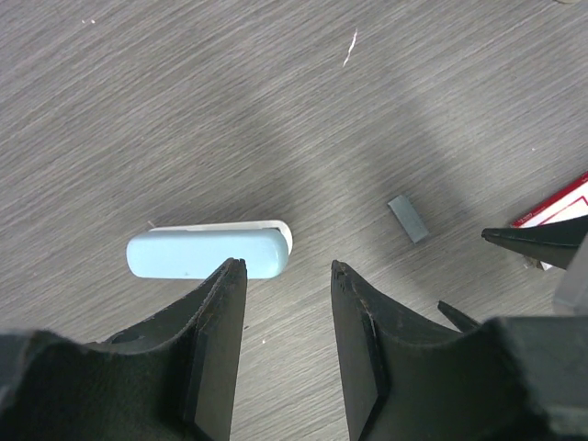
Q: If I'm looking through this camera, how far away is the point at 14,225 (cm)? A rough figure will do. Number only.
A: 26
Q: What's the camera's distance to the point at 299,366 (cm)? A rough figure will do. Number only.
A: 28
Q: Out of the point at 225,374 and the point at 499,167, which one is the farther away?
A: point at 499,167
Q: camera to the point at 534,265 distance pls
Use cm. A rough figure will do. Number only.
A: 26
